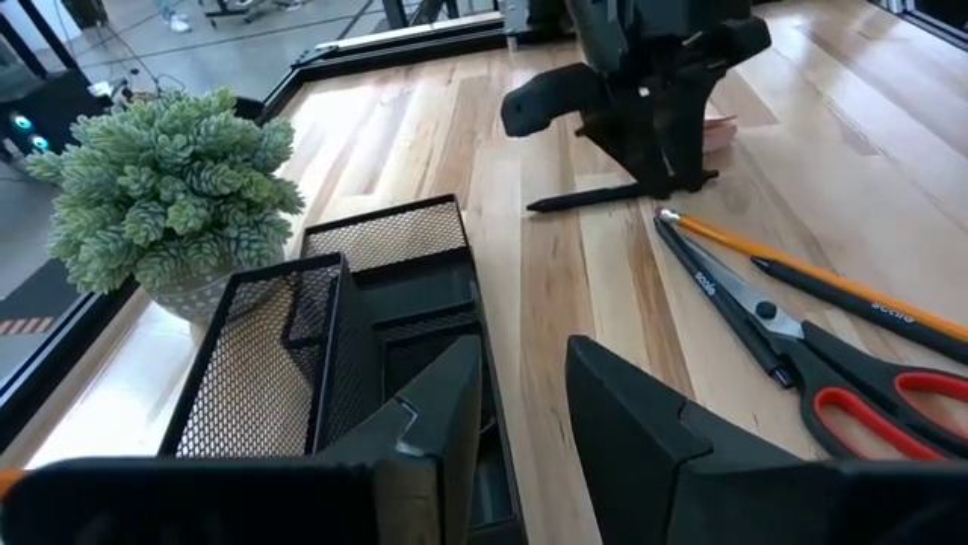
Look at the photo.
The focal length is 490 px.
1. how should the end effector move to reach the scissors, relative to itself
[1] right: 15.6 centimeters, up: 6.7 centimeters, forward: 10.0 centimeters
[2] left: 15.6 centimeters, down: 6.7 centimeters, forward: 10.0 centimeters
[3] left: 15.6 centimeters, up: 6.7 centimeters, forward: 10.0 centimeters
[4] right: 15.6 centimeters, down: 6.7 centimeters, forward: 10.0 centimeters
4
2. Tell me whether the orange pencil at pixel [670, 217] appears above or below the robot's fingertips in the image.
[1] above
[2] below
1
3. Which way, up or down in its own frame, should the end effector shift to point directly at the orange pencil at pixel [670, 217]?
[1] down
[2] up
1
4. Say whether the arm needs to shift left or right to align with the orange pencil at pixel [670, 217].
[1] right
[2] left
1
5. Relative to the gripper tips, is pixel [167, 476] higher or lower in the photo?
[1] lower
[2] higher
1
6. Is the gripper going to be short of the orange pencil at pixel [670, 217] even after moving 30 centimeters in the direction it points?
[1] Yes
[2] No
2
